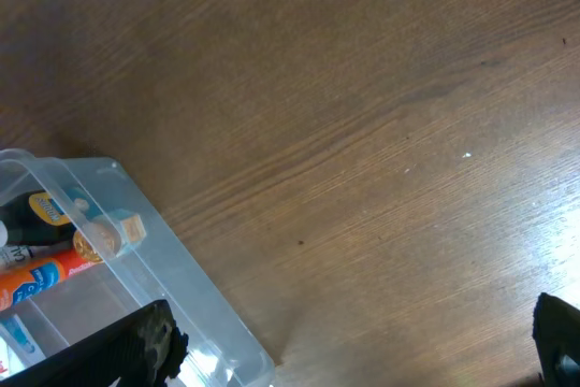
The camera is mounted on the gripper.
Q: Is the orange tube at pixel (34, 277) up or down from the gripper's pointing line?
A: Down
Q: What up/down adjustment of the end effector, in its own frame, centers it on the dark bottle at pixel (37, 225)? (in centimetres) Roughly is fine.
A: Down: 8 cm
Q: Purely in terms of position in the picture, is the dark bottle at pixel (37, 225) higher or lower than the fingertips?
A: Higher
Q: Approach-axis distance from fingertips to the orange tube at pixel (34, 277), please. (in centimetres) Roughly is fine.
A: 16 cm
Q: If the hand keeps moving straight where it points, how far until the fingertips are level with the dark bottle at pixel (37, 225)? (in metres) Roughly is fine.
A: 0.19 m
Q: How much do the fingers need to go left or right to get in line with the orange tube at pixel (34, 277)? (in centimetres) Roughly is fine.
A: Left: 26 cm
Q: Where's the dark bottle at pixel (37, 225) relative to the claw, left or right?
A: Left
